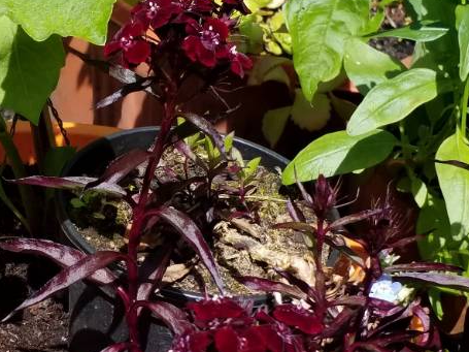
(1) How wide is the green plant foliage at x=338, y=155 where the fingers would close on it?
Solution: 3.0 cm.
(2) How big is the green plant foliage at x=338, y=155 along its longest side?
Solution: 8.3 cm.
